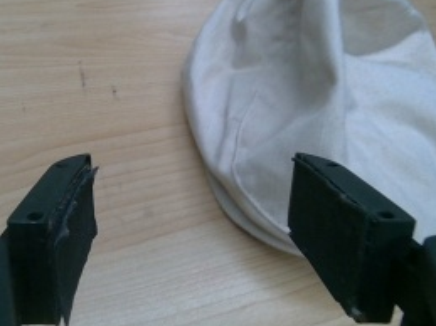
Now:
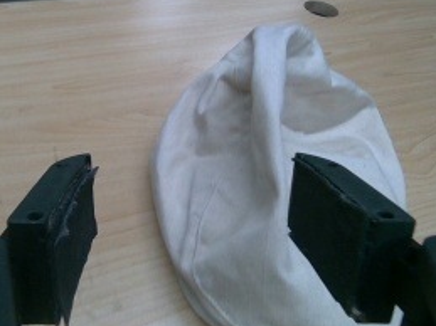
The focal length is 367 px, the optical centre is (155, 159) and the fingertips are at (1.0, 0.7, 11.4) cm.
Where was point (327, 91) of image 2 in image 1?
[378, 6]
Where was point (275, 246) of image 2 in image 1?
[332, 134]
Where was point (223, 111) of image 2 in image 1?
[264, 18]
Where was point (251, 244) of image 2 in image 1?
[303, 134]
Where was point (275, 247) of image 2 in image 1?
[332, 135]
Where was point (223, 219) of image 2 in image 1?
[265, 122]
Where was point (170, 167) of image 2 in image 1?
[205, 77]
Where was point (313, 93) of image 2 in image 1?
[362, 9]
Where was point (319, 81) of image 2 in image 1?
out of view
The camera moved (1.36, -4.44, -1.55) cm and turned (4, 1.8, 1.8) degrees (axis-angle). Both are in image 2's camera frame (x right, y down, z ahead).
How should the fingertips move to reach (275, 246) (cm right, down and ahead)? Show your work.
Same point in image 1: (332, 134)
Lens distortion: small
Without the rotation = (332, 134) rotated by (-4, -1.8, -1.8) degrees = (317, 155)
Parallax in y = 155 - 246 = -91 px
Pixels from centre = 155 - 159 = -4 px
Depth = (focal length * move down - pixels from centre * move ahead) / parallax = (367 * (-4.44) - (-4) * (-1.55)) / (-91) = (-1629.48 - 6.2) / (-91) = -1635.68 / (-91) = 18.0 cm
Right of the camera = (x - centre x) * depth / focal length = (275 - 155) * 18.0 / 367 = 5.9 cm
Down from the camera = (y - centre y) * depth / focal length = (246 - 159) * 18.0 / 367 = 4.3 cm
From the fingertips = (right, down, depth) - fingertips = (5.9, 4.3, 18.0) - (1.0, 0.7, 11.4) = (4.9, 3.6, 6.6) cm
Would the fingertips close on that exact spot? no
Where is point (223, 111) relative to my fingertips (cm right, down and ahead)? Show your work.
Same point in image 1: (264, 18)
Lens distortion: small
Without the rotation = (264, 18) rotated by (-4, -1.8, -1.8) degrees = (245, 45)
Parallax in y = 45 - 111 = -66 px
Pixels from centre = 45 - 159 = -114 px
Depth = (focal length * move down - pixels from centre * move ahead) / parallax = (367 * (-4.44) - (-114) * (-1.55)) / (-66) = (-1629.48 - 176.7) / (-66) = -1806.18 / (-66) = 27.4 cm
Right of the camera = (x - centre x) * depth / focal length = (223 - 155) * 27.4 / 367 = 5.1 cm
Down from the camera = (y - centre y) * depth / focal length = (111 - 159) * 27.4 / 367 = -3.6 cm
From the fingertips = (right, down, depth) - fingertips = (5.1, -3.6, 27.4) - (1.0, 0.7, 11.4) = (4.1, -4.3, 16.0) cm
Would the fingertips close on that exact spot? no
